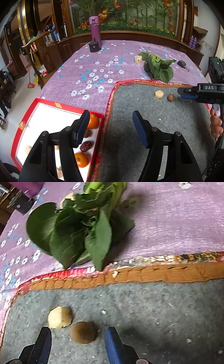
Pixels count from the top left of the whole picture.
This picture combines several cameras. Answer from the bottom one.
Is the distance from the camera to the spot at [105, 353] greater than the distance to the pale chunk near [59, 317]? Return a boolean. False
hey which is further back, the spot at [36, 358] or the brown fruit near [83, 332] The brown fruit near [83, 332].
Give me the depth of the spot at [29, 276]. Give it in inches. About 10.6 in.
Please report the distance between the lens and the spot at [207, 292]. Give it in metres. About 0.120 m.
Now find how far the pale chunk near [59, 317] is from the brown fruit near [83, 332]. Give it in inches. About 1.5 in.
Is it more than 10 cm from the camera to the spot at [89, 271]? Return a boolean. True
